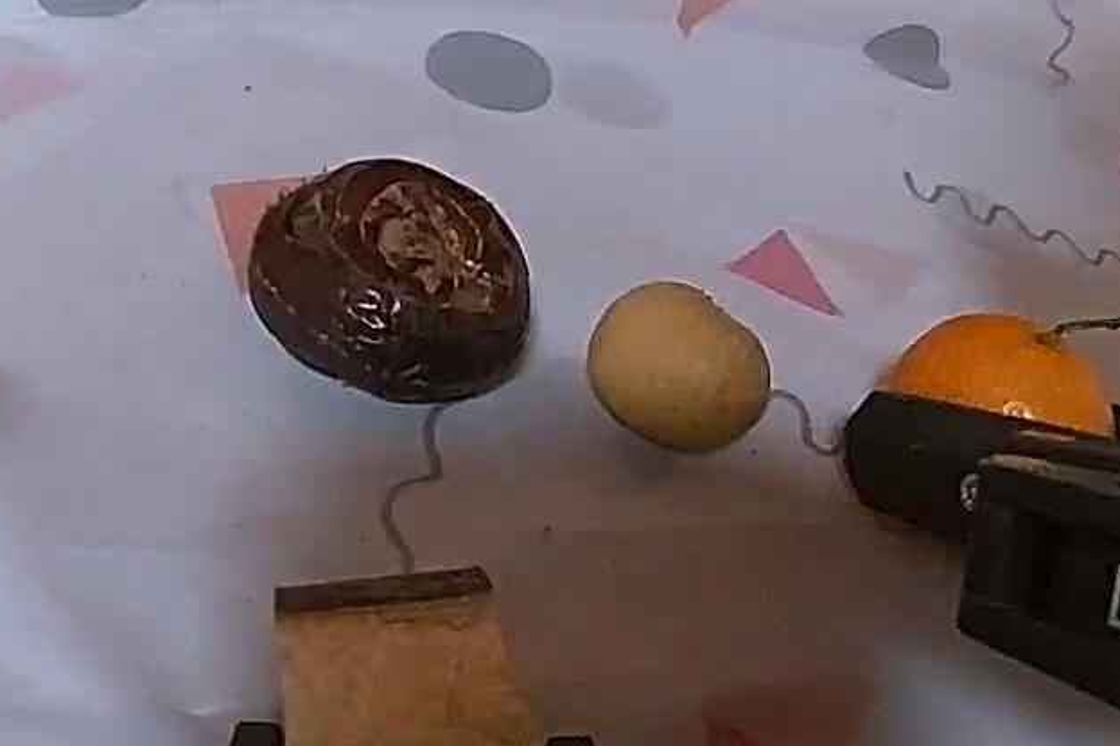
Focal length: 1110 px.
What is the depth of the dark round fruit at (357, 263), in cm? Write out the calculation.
True size: about 4.4 cm
Edges: (258, 224), (526, 331)
Size in the image = sqrt((526 - 258)^2 + (331 - 224)^2) = 289 px
Depth = focal length * true size / size in the image = 1110 * 4.4 / 289 = 16.9 cm
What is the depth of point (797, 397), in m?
0.185
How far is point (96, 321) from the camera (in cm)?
16.8
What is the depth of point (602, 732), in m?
0.131
